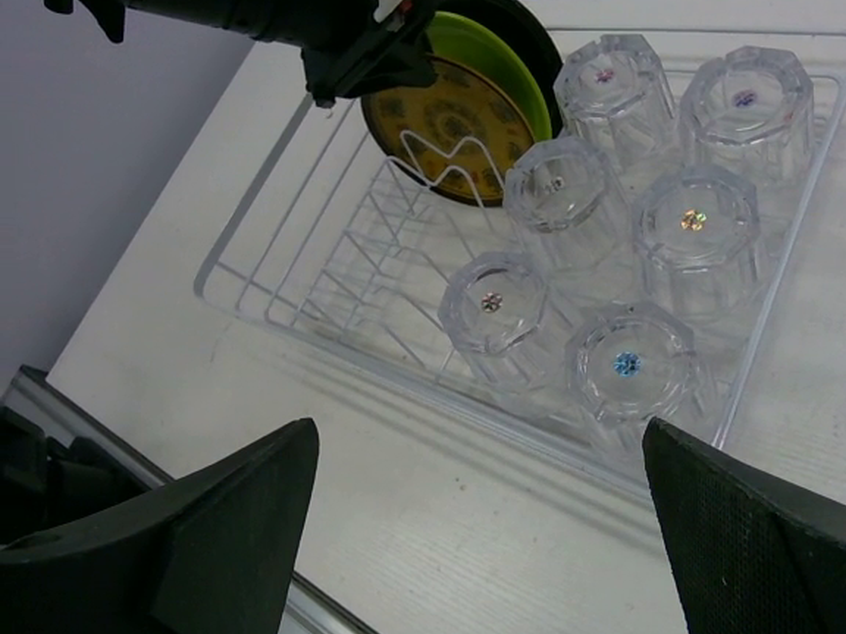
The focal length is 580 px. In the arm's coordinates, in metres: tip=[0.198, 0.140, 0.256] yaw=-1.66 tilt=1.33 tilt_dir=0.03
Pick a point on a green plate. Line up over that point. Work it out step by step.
Green plate: pixel (461, 40)
Where the gripper would land: (649, 518)
Offset right in the picture ≈ -0.064 m
Offset up in the picture ≈ 0.294 m
Picture right, in the arm's axes = (cos(yaw), sin(yaw)) = (cos(-1.66), sin(-1.66)) = (-0.089, -0.996)
Picture up, in the arm's axes = (-sin(yaw), cos(yaw)) = (0.996, -0.089)
Move = offset right × picture right + offset up × picture up = -0.064 × (-0.089, -0.996) + 0.294 × (0.996, -0.089) = (0.299, 0.038) m
New position = tip + move = (0.198, 0.140) + (0.299, 0.038) = (0.497, 0.178) m
Distance to move = √(0.299² + 0.038²) = 0.301 m
Lined up before moving (within 0.02 m)? 0.301 ≥ 0.02, so no
